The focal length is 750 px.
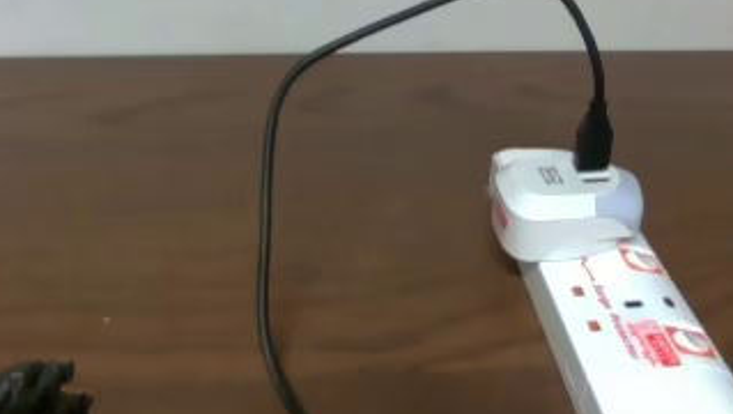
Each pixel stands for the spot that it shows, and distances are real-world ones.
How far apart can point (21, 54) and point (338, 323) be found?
0.40m

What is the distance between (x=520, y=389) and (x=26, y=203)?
0.29 meters

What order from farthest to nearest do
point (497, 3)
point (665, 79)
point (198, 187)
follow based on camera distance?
point (497, 3) → point (665, 79) → point (198, 187)

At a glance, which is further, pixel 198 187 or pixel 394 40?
pixel 394 40

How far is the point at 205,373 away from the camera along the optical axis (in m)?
0.33

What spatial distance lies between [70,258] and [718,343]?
0.32 m

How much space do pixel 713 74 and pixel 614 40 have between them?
94mm

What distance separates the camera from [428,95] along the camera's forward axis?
0.54 metres

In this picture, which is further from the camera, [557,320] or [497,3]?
[497,3]

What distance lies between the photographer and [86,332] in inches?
13.75

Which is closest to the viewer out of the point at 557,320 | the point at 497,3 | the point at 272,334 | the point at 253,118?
the point at 557,320

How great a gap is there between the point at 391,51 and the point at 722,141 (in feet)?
0.89

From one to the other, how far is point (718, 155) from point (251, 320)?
1.027 feet

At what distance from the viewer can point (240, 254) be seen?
392 mm

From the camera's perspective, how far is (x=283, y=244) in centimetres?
39.9

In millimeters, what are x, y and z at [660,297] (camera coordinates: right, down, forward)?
(127, 39, 314)

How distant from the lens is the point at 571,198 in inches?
13.32

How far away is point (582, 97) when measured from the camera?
534 mm

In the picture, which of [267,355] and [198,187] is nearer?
[267,355]

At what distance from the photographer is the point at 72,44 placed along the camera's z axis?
60.0cm

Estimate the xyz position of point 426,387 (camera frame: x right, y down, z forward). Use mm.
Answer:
(26, 75, 314)

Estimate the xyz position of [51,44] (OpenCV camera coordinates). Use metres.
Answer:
(-0.246, -0.128, 0.599)

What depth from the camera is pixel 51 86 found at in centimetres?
56.1
